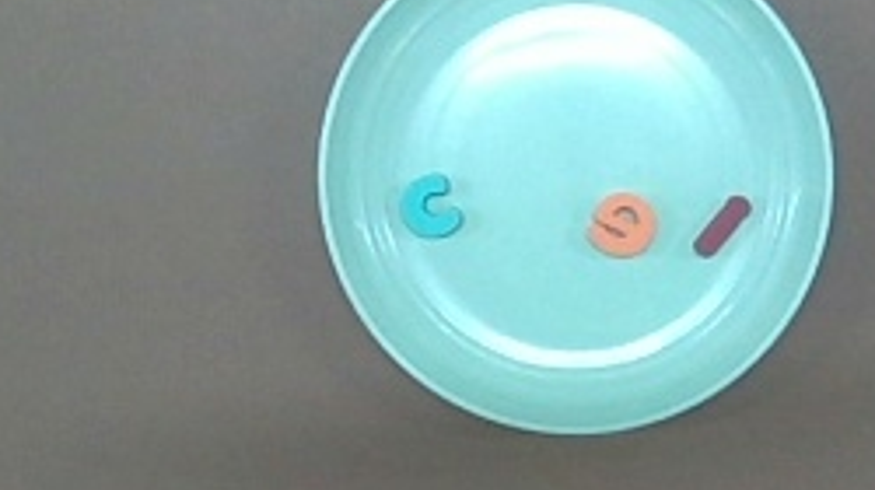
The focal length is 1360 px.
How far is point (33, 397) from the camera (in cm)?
55.7
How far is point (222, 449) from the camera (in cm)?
55.9
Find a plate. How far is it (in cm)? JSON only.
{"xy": [575, 131], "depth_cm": 53.7}
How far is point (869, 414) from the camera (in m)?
0.557
